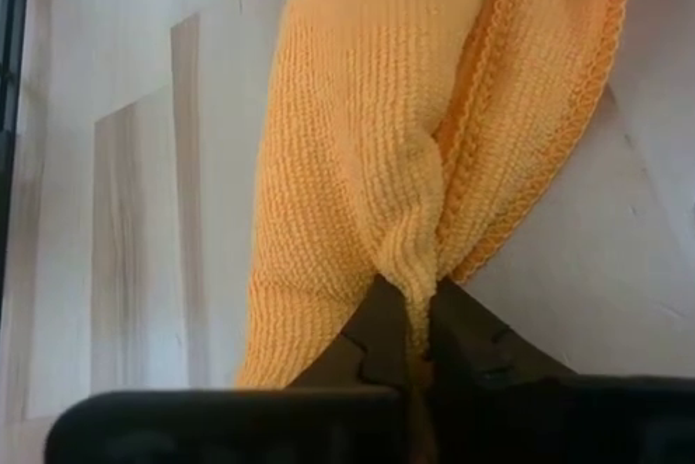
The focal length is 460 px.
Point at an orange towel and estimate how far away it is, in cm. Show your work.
Position in the image: (443, 65)
Edge pixels: (260, 157), (549, 182)
Apparent size = sqrt((549 - 260)**2 + (182 - 157)**2) = 290 px
Real size ~ 6.7 cm
Distance from the camera = focal length * real size / apparent size = 460 * 6.7 / 290 = 10.6 cm
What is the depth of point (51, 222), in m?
0.159
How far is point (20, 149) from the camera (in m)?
0.172
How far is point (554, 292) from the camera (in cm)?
9.1
